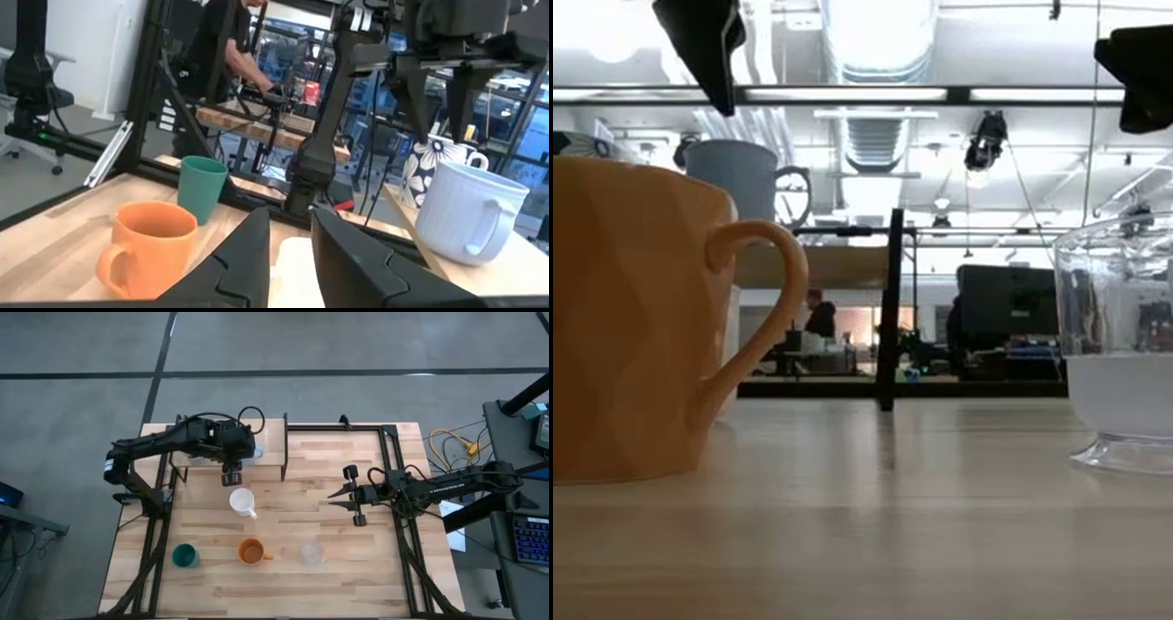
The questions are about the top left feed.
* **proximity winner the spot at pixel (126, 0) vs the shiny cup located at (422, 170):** The shiny cup located at (422, 170).
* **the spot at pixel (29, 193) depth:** 215 cm.
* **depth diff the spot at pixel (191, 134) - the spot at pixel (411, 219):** 23 cm.
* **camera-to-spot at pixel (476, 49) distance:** 35 cm.
